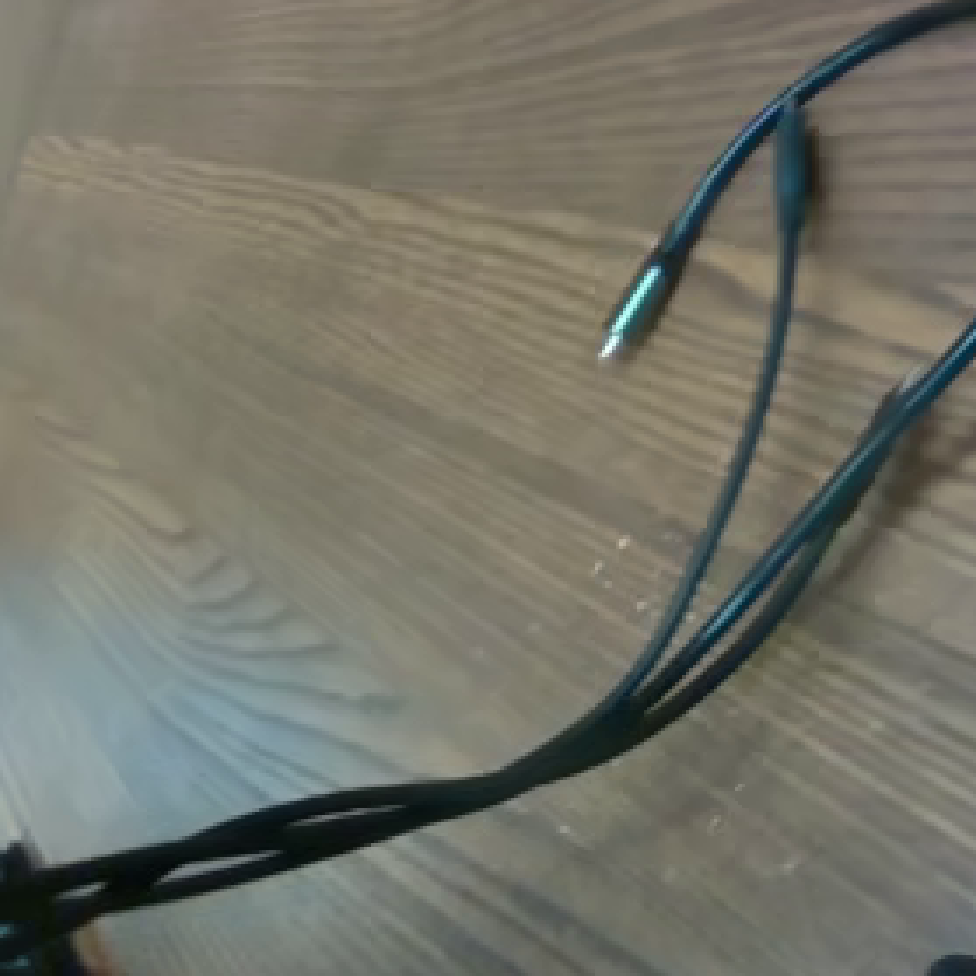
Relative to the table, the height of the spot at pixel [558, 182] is 0.0 cm.
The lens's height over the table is 24.2 cm.
